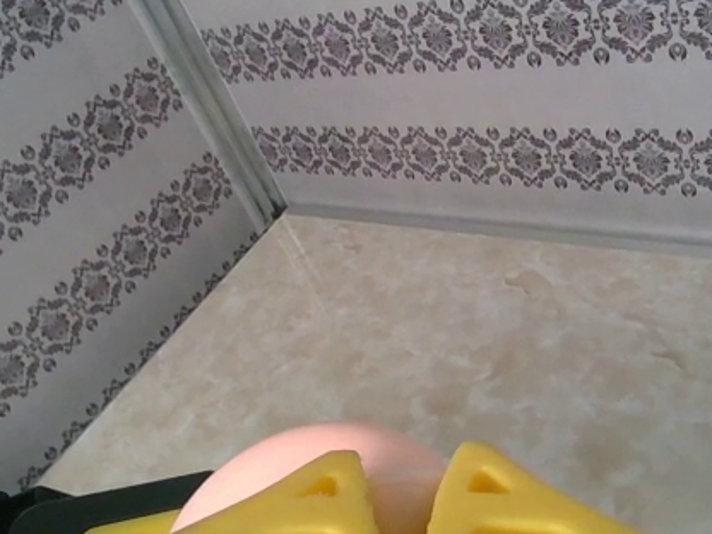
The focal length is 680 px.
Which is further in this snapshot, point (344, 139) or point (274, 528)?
point (344, 139)

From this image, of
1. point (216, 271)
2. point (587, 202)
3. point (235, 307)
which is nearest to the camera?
point (587, 202)

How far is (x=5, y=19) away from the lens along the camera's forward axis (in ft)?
2.148

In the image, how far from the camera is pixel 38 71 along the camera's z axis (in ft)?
2.249

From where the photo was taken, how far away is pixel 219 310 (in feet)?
2.525

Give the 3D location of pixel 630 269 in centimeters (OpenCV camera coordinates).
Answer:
(24.5, 0.2, 58.6)

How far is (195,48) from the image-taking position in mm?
795

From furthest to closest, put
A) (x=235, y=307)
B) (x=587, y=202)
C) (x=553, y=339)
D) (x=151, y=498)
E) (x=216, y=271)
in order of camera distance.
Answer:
1. (x=216, y=271)
2. (x=235, y=307)
3. (x=587, y=202)
4. (x=553, y=339)
5. (x=151, y=498)

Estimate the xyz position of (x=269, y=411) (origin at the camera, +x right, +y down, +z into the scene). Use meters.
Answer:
(-0.077, 0.131, 0.624)

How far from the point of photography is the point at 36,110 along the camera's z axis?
690mm

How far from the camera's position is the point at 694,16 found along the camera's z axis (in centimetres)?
46.9

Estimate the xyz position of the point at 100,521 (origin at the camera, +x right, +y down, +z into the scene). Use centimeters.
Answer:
(-4.5, 4.4, 12.3)

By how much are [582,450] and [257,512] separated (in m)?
0.449

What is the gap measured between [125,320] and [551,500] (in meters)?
0.782

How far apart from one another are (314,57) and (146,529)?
0.650 metres

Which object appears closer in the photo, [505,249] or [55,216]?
[505,249]

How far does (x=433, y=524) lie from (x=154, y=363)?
708 millimetres

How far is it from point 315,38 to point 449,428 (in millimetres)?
414

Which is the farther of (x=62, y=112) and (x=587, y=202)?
(x=62, y=112)

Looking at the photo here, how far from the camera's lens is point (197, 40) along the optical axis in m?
0.790

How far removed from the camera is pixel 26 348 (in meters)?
0.717

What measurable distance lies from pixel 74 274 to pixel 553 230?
51.1 cm

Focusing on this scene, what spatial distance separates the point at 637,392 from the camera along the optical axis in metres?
0.493
